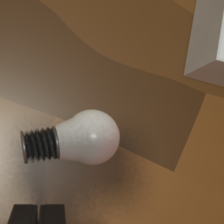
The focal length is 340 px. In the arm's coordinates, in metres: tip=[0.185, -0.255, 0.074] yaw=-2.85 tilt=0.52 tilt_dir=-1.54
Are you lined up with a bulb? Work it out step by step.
Bulb: pixel (74, 139)
Spot straight below the gripper: (32, 199)
Offset right in the picture ≈ 0.018 m
Offset up in the picture ≈ 0.030 m
Picture right, in the arm's axes = (cos(yaw), sin(yaw)) = (cos(-2.85), sin(-2.85)) = (-0.958, -0.287)
Picture up, in the arm's axes = (-sin(yaw), cos(yaw)) = (0.287, -0.958)
Move = offset right × picture right + offset up × picture up = 0.018 × (-0.958, -0.287) + 0.030 × (0.287, -0.958) = (-0.009, -0.034) m
Target = tip + move = (0.185, -0.255) + (-0.009, -0.034) = (0.176, -0.289) m
Distance to move = √((-0.009)² + (-0.034)²) = 0.035 m
Lined up (within 0.02 m)? 0.035 ≥ 0.02, so no
